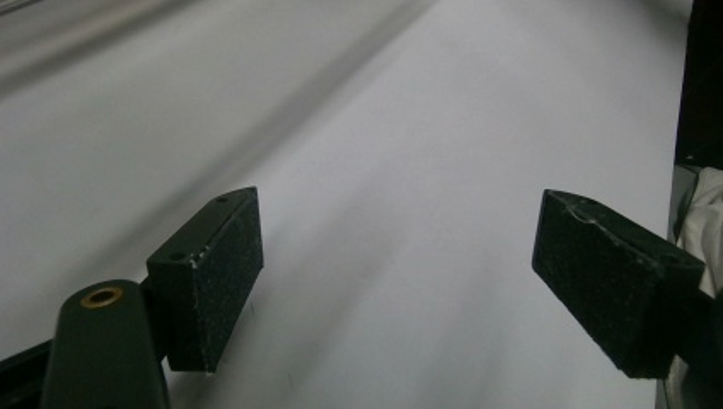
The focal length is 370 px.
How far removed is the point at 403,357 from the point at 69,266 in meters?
0.105

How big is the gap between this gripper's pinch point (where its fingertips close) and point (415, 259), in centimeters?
3.8

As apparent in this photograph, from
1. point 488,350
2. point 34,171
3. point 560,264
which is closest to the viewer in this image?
point 560,264

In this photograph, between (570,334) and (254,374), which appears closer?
(254,374)

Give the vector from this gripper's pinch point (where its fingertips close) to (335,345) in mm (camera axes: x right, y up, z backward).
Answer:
(-18, -43, -7)

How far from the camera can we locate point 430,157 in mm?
167

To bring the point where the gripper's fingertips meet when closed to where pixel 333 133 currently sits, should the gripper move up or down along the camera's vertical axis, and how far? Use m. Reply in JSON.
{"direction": "up", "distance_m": 0.031}

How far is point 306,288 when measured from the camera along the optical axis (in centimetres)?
12.3

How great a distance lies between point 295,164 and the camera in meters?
0.142

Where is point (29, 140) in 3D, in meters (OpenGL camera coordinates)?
(-0.103, 0.020, -0.113)

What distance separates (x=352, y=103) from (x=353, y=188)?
0.043 meters

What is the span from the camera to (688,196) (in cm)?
29.2

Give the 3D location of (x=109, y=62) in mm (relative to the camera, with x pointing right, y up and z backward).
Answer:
(-91, 52, -133)

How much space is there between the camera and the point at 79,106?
0.123m

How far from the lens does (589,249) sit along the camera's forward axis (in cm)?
7.9

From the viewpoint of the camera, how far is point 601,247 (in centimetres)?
7.6

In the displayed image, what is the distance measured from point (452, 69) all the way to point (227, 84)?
118 millimetres

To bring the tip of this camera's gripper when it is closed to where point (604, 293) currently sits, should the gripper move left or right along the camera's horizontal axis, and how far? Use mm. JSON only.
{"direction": "right", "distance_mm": 40}

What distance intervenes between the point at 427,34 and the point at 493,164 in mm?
83

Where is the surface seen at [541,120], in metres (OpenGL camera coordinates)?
(0.102, 0.048, -0.210)

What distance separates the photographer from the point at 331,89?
16.4 cm

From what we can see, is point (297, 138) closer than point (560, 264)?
No

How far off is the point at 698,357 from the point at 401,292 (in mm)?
84

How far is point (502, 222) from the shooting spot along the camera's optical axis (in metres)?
0.166

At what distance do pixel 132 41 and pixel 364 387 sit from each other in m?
0.150

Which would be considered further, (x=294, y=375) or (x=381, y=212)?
(x=381, y=212)

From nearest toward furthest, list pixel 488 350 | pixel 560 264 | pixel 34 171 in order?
pixel 560 264
pixel 34 171
pixel 488 350
